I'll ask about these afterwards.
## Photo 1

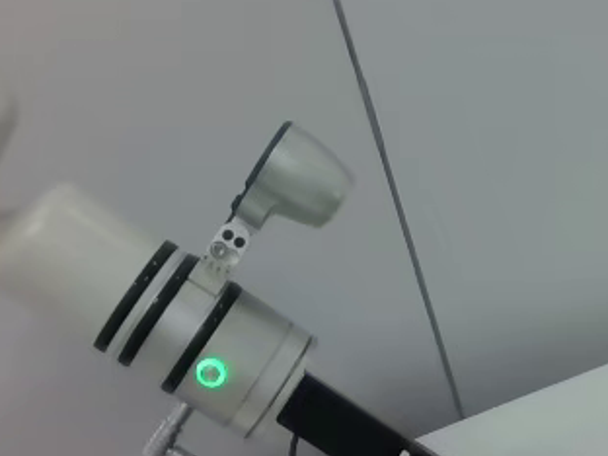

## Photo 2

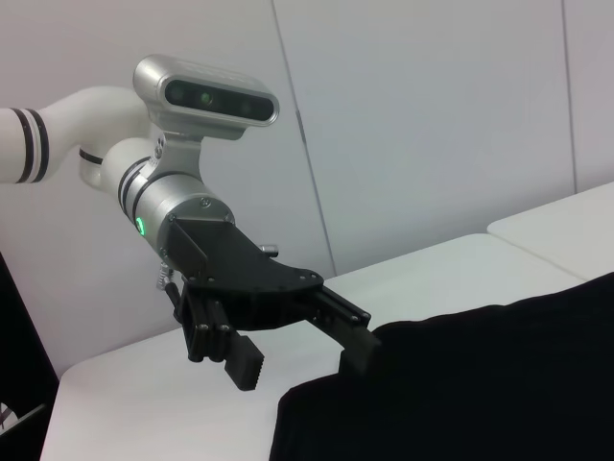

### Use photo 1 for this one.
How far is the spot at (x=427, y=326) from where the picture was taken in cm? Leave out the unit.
81.3

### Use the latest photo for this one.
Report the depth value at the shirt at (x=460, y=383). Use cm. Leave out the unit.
51.2

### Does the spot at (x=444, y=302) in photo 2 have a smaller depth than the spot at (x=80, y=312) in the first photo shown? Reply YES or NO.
NO.

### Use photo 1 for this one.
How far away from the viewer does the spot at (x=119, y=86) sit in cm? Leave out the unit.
74.9

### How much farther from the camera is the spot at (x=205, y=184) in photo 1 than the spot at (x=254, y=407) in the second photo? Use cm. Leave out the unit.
21.2

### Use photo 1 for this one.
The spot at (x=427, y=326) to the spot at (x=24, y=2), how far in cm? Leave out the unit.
33.2

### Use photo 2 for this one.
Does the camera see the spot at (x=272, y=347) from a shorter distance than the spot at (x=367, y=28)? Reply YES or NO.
YES.

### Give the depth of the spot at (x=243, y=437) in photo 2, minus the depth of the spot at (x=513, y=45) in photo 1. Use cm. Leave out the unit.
-24.9

